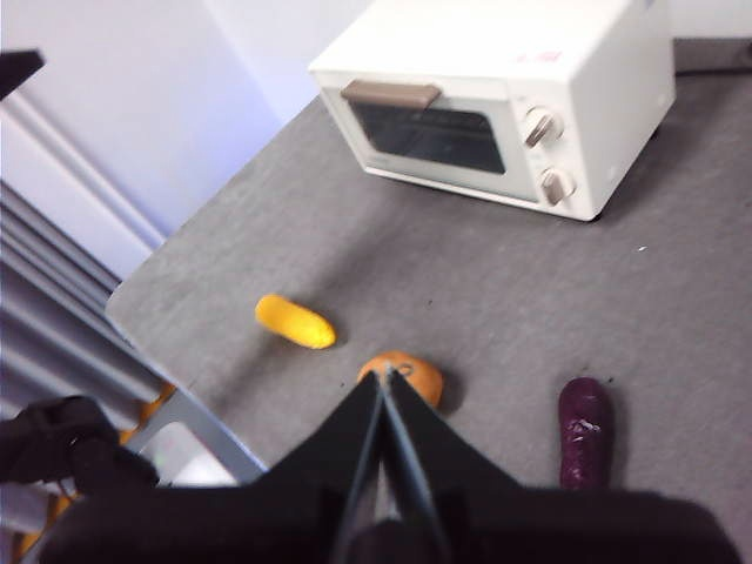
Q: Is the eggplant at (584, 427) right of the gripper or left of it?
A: right
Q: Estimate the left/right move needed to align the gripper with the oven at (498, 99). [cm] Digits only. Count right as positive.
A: 11.0
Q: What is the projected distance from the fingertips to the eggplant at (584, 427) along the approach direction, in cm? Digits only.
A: 23.9
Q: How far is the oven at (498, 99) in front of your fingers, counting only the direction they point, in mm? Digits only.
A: 423
